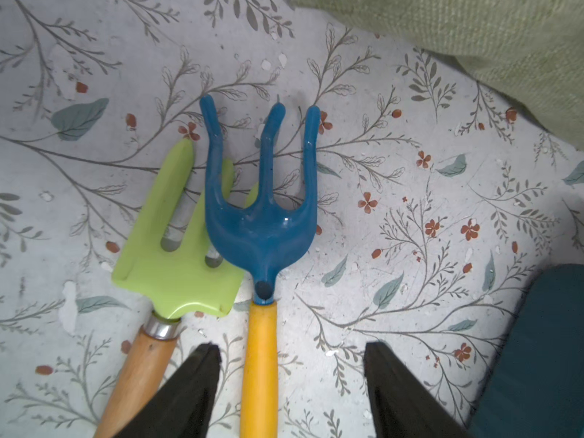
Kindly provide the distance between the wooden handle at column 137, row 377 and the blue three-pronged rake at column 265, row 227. Somewhere around 10.2 cm.
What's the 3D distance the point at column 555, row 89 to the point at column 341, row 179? Roughly 11.5 cm.
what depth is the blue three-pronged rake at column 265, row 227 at Approximately 14.7 cm.
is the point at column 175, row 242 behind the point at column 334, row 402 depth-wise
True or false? false
